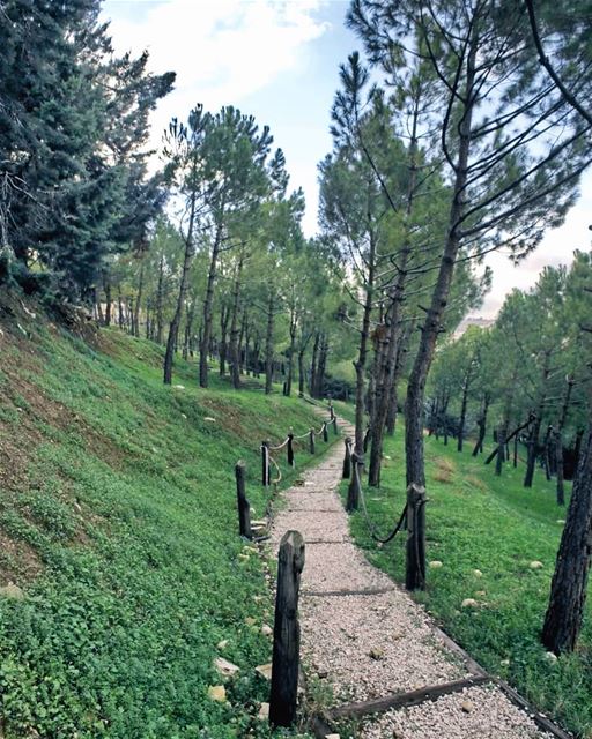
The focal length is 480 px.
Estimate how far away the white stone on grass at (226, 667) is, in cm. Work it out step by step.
Edges: (214, 660), (237, 673)
True size ≈ 23.7 cm
Size in the image = √((237 - 214)² + (673 - 660)²) = 26 px
Distance = focal length · true size / size in the image = 480 · 23.7 / 26 = 437.5 cm
